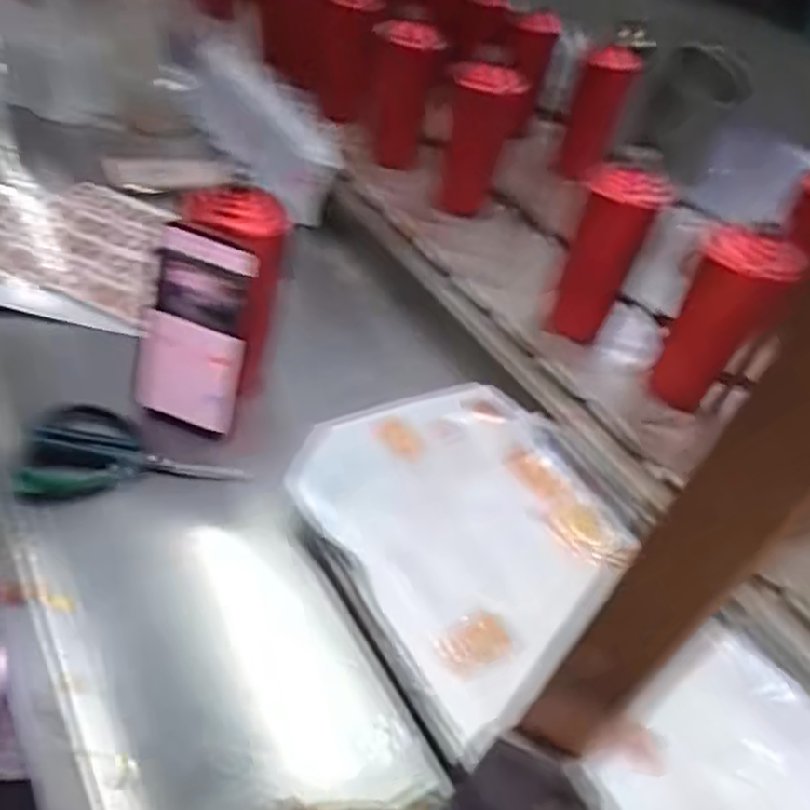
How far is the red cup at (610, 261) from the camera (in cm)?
75.7
